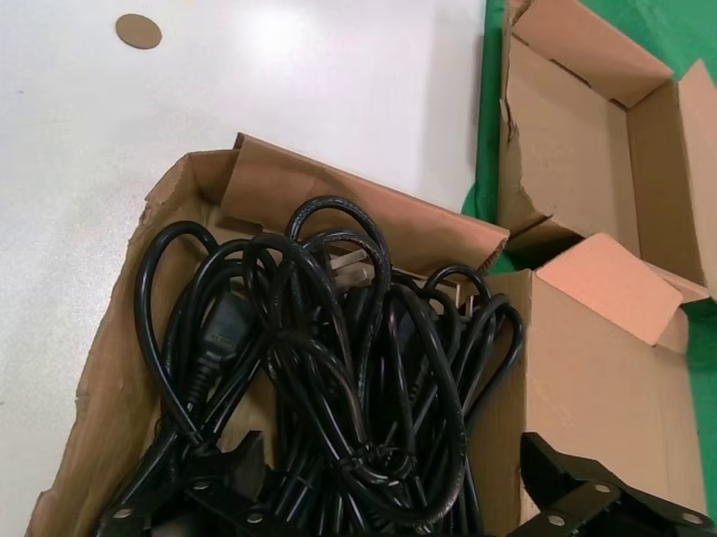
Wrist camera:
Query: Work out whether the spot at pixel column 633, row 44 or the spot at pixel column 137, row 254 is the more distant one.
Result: spot at pixel column 633, row 44
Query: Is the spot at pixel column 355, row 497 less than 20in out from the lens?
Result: Yes
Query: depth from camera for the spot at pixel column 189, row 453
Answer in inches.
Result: 7.8
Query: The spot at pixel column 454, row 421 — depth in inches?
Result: 7.1
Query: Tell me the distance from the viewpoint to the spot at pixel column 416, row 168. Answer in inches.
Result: 13.2
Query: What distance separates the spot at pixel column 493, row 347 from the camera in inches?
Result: 10.9
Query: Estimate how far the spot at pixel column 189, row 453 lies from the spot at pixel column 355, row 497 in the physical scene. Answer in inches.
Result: 3.1
